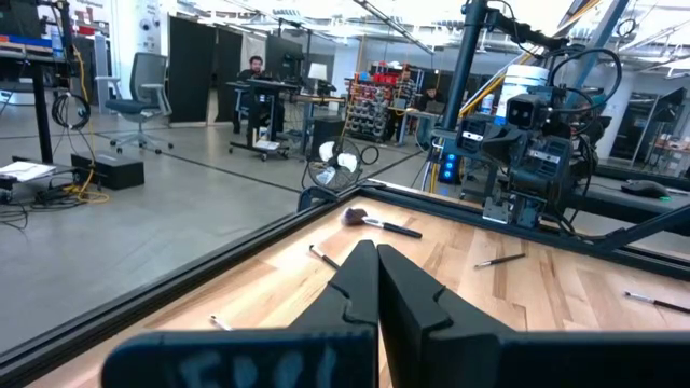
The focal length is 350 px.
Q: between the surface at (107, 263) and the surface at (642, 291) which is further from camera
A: the surface at (107, 263)
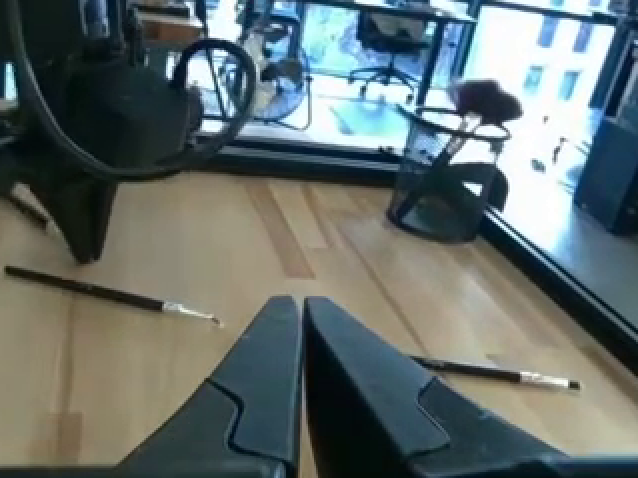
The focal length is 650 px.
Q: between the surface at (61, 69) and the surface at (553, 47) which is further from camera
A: the surface at (553, 47)
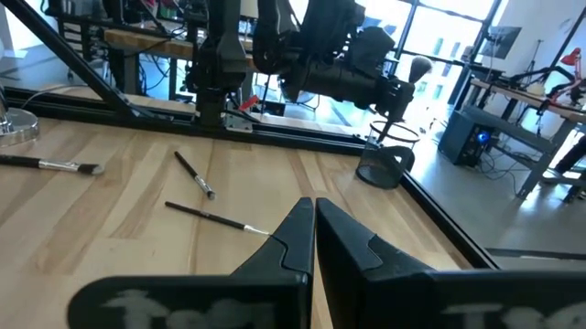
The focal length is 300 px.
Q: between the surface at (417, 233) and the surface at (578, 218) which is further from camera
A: the surface at (578, 218)
